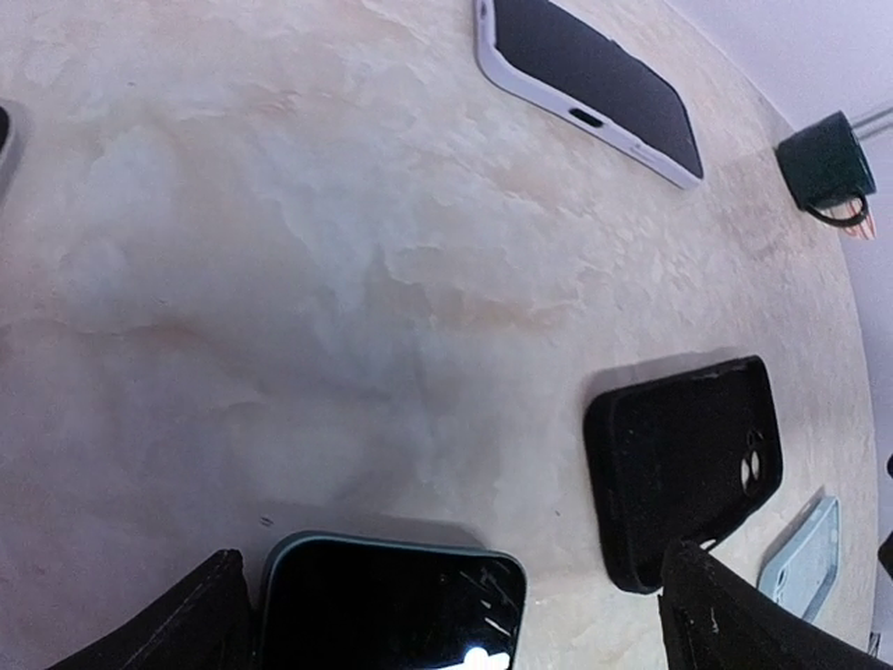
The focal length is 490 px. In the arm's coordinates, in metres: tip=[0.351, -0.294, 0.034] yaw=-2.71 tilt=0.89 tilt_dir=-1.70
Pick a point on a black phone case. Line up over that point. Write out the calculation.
Black phone case: at (667, 440)
Where the gripper would land: (409, 564)
Gap right in the image ≈ 0.116 m
Gap up in the image ≈ 0.029 m
Image right, in the arm's axes = (cos(yaw), sin(yaw)) = (cos(-2.71), sin(-2.71)) = (-0.908, -0.418)
Image up, in the arm's axes = (-sin(yaw), cos(yaw)) = (0.418, -0.908)
Move = gap right × image right + gap up × image up = 0.116 × (-0.908, -0.418) + 0.029 × (0.418, -0.908) = (-0.093, -0.075) m
New position = tip + move = (0.351, -0.294) + (-0.093, -0.075) = (0.258, -0.369) m
Length of the move = √((-0.093)² + (-0.075)²) = 0.119 m
Lined up before the move (within 0.02 m)? 0.119 ≥ 0.02, so no
